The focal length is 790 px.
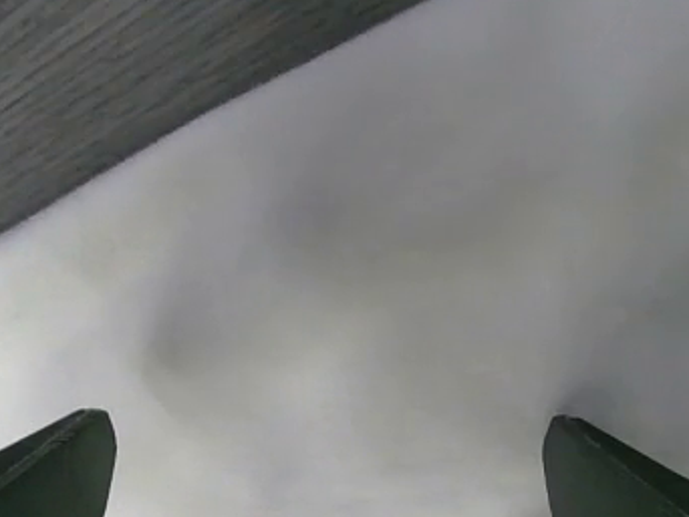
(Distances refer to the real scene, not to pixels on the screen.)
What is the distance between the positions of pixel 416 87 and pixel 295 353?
60 millimetres

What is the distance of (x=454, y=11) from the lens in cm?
13.4

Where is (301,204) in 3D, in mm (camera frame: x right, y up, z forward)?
(-8, 10, 154)

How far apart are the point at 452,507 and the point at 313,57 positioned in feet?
0.31

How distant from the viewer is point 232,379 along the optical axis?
0.17 metres

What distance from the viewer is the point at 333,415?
167mm

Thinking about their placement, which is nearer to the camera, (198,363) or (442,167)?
(442,167)

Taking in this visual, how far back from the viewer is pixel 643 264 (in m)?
0.14

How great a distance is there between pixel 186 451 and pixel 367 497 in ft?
0.15

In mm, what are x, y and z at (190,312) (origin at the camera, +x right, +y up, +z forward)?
(-33, -12, 171)

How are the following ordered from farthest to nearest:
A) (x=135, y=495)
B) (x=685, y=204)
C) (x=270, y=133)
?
(x=135, y=495) → (x=270, y=133) → (x=685, y=204)

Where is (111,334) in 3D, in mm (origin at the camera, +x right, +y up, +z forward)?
(-54, -18, 180)

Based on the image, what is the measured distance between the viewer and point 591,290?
14.0 cm

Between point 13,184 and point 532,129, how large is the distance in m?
0.11

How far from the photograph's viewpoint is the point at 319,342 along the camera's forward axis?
162 mm

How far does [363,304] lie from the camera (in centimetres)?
15.6

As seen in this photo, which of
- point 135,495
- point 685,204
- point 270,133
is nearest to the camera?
point 685,204

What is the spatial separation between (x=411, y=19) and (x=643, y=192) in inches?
1.90

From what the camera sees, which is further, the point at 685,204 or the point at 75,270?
the point at 75,270

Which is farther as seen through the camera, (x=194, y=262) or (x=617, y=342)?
(x=194, y=262)

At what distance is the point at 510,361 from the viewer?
0.490 ft

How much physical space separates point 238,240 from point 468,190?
0.157 feet

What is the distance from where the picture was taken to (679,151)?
5.07 inches
